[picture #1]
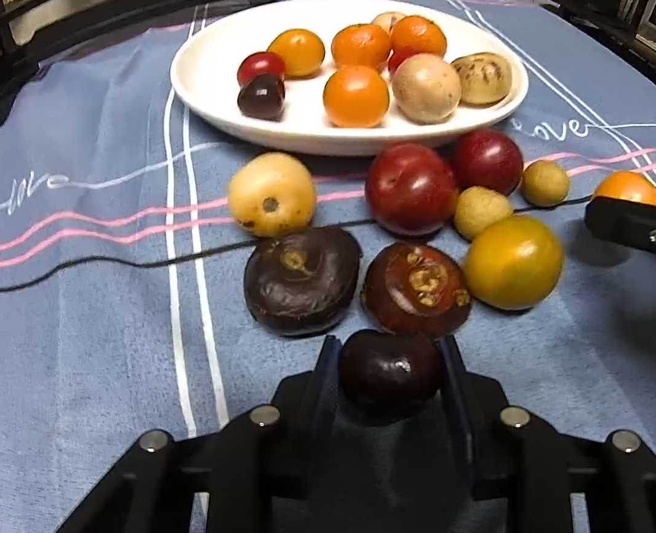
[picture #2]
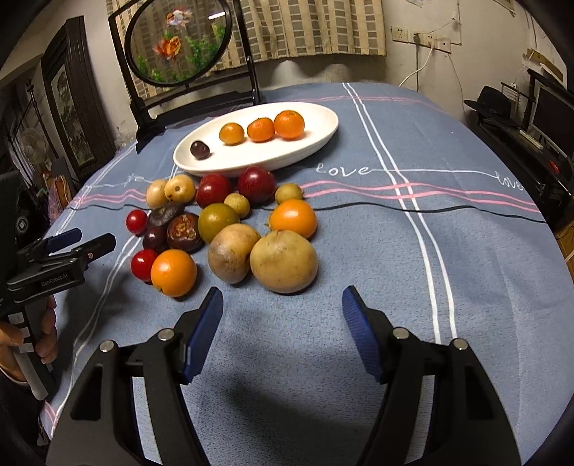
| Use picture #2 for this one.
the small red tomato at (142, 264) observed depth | 6.6 inches |
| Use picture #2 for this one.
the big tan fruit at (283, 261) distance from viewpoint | 5.2 inches |
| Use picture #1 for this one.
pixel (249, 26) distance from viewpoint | 10.9 inches |
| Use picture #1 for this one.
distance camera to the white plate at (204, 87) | 9.0 inches |
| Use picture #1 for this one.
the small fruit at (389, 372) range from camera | 4.2 inches |
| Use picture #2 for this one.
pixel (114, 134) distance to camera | 46.3 inches |
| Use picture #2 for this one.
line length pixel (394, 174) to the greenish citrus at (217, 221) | 7.3 inches |
